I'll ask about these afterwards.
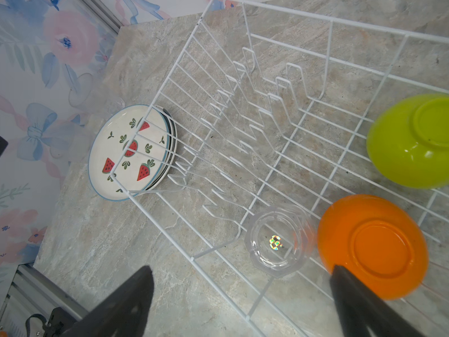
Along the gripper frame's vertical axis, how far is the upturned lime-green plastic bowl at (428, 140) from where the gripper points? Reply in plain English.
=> Measured in the wrist cam image, the upturned lime-green plastic bowl at (428, 140)'s vertical distance from the end effector's aim line is 0.025 m up.
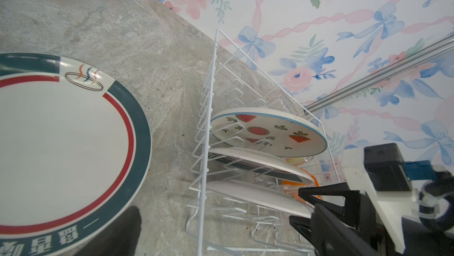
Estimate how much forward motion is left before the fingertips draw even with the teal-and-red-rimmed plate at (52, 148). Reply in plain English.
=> The approach depth from the fingertips to the teal-and-red-rimmed plate at (52, 148) is about 0.095 m.
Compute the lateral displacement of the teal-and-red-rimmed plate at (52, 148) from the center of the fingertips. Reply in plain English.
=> With respect to the gripper tips, the lateral displacement of the teal-and-red-rimmed plate at (52, 148) is 0.186 m left.
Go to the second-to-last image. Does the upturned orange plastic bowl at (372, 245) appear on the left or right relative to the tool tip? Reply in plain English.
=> The upturned orange plastic bowl at (372, 245) is positioned to the gripper's right.
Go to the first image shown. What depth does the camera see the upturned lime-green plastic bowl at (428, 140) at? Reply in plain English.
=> The range from the camera to the upturned lime-green plastic bowl at (428, 140) is 0.195 m.
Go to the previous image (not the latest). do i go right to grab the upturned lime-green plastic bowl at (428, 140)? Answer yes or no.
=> Yes.
